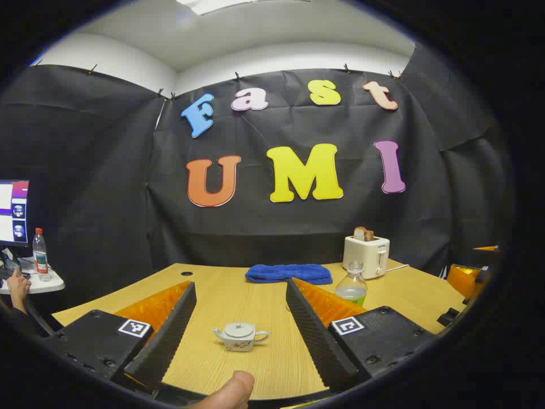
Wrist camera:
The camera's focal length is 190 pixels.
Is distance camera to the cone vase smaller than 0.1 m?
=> I can't tell, because I don't see any cone vase.
Do you see a teapot anywhere?
=> yes
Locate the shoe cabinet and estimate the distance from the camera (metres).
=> I don't see the shoe cabinet anywhere in the frame.
